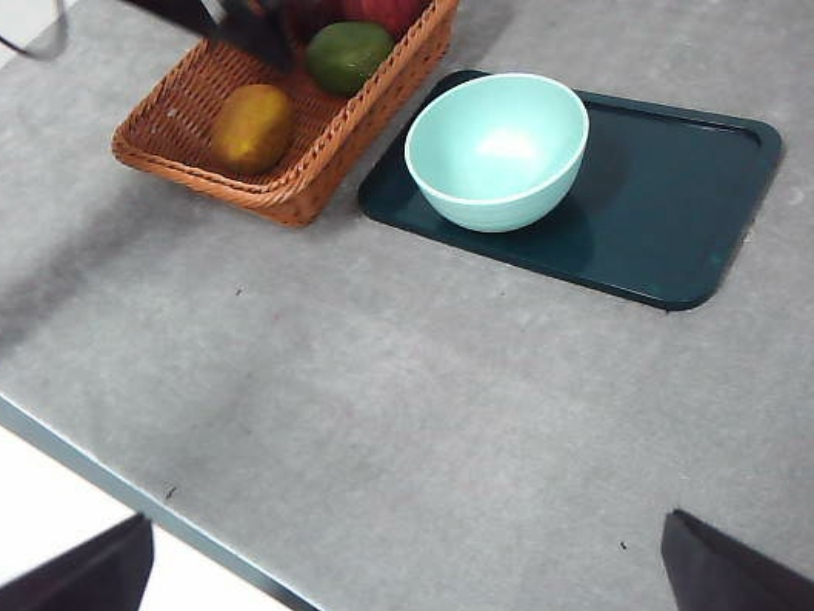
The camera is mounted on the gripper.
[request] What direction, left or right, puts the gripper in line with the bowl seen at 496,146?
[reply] Right
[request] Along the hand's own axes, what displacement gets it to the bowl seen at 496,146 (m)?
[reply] Right: 0.064 metres, up: 0.039 metres, forward: 0.424 metres
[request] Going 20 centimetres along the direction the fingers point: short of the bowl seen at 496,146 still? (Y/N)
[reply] Y
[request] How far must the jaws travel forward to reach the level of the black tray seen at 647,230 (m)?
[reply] About 0.353 metres
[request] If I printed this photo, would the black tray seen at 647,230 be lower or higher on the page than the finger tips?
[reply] Higher
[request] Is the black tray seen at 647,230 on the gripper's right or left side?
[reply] Right
